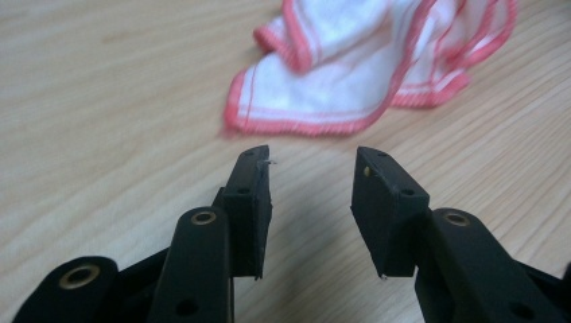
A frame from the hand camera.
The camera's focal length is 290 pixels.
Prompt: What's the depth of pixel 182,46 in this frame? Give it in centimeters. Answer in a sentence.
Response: The distance from the camera to pixel 182,46 is 17.8 centimeters.

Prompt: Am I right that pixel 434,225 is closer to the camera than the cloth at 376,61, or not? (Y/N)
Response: Y

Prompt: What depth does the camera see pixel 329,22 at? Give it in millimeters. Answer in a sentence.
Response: In camera coordinates, pixel 329,22 has a depth of 141 millimeters.

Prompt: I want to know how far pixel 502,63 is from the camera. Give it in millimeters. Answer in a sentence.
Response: From where the picture was taken, pixel 502,63 is about 174 millimeters away.

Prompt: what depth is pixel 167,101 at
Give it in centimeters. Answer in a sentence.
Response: In camera coordinates, pixel 167,101 has a depth of 15.5 centimeters.

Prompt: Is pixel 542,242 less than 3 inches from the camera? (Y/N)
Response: N

